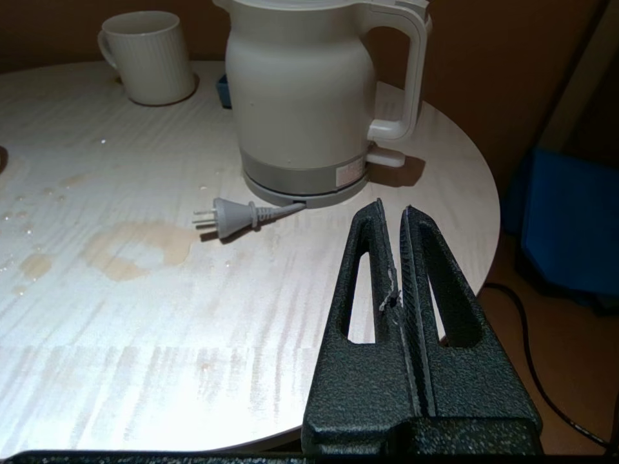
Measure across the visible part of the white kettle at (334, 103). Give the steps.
Real size ≈ 16.5 cm
Endpoints: (232, 103), (420, 103)
Apparent size = 420 - 232 = 188 px
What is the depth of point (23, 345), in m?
0.307
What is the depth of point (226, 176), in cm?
45.7
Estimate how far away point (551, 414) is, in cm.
56.0
